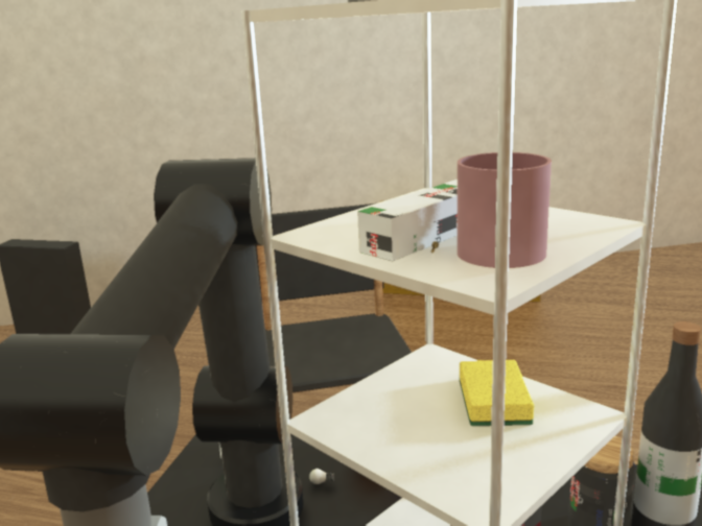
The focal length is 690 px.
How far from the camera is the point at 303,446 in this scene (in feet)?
3.79

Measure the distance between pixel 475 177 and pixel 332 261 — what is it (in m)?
0.16

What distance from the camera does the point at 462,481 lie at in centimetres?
68.3

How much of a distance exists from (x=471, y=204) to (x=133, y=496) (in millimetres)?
367

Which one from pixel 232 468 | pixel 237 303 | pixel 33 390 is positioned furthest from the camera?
pixel 232 468

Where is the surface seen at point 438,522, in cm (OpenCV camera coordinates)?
(12.0, 35.8, 95.3)

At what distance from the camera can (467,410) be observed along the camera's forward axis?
0.79 m

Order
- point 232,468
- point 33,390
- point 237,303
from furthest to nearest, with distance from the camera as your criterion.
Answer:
point 232,468 → point 237,303 → point 33,390

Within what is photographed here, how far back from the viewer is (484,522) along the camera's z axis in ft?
2.06

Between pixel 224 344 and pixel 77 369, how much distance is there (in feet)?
1.26

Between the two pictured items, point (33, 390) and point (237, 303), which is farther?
point (237, 303)

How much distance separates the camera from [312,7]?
585mm

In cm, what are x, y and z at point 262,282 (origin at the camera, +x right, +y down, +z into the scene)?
(-28.7, 6.3, 223.6)

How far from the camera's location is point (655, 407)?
862mm

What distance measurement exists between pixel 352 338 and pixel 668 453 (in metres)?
1.40

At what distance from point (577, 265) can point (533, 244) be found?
46mm

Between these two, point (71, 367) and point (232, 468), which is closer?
point (71, 367)

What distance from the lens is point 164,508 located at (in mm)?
1020

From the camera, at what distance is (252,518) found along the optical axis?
94.1cm

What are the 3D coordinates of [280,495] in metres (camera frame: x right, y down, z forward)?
(-0.101, 0.333, 0.984)

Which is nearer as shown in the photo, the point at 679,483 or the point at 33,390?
the point at 33,390

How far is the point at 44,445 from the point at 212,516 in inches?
21.03

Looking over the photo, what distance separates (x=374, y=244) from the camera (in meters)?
0.64
